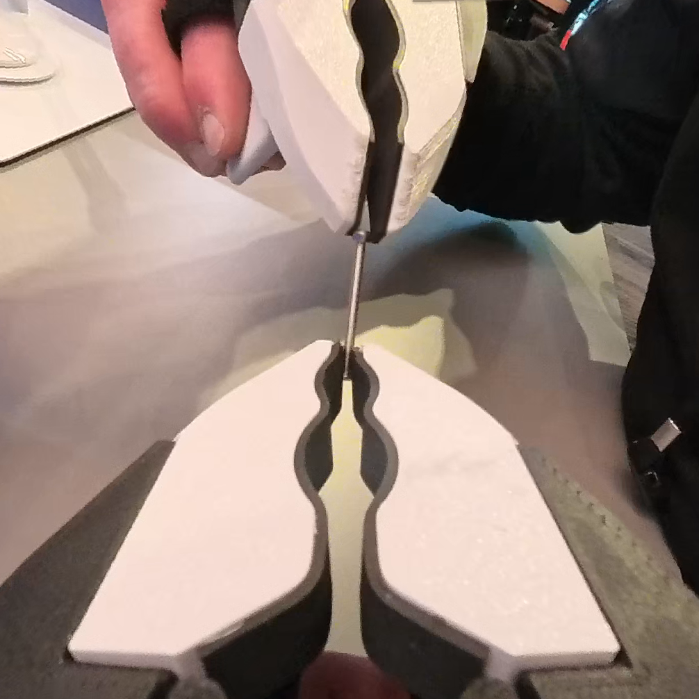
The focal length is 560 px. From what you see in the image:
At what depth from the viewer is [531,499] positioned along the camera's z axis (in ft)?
0.269

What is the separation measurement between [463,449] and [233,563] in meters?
0.042

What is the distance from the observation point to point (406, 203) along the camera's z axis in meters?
0.141

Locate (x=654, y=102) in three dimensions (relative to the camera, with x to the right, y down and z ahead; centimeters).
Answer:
(18.8, -14.9, 35.9)

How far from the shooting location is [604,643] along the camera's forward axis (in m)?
0.062

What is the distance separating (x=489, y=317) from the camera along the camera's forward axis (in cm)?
37.4

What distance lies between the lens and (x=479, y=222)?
1.570 ft

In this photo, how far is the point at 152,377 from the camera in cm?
23.0

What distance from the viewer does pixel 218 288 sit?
11.31 inches

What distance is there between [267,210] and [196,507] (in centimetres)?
30.4

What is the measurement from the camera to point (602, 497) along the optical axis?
28.6 centimetres

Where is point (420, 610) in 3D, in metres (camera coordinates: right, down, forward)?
(0.009, 0.032, 0.065)

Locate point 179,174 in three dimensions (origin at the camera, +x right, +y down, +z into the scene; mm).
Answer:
(-104, -104, 351)

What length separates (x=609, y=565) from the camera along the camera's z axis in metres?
0.071
